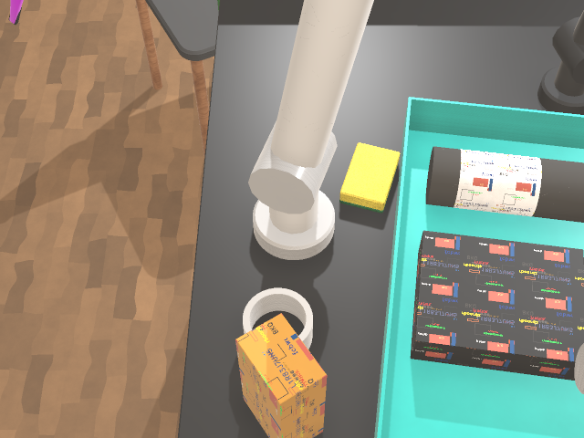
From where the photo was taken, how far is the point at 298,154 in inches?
40.47

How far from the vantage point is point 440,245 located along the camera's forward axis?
113.1cm

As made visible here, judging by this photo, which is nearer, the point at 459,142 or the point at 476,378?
the point at 476,378

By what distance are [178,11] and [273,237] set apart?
0.868 m

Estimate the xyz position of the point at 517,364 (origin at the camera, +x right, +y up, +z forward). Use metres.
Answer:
(0.296, -0.190, 1.065)

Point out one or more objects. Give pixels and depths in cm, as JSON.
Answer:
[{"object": "box", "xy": [282, 380], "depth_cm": 89.9}]

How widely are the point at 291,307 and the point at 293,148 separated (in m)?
0.239

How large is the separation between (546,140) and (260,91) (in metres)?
0.478

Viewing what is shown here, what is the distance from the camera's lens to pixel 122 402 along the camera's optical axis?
5.882 ft

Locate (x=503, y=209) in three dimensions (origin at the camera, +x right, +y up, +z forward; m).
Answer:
(0.310, 0.014, 1.195)

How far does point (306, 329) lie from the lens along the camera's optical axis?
1.075 meters

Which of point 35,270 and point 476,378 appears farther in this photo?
point 35,270

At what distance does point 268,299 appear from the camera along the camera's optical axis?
111.6cm

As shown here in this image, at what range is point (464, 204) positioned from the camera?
1199mm

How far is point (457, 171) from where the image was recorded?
1.179 meters

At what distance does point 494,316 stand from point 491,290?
3.8 cm

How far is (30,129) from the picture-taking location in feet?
7.406

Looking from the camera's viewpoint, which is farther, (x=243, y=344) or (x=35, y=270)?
(x=35, y=270)
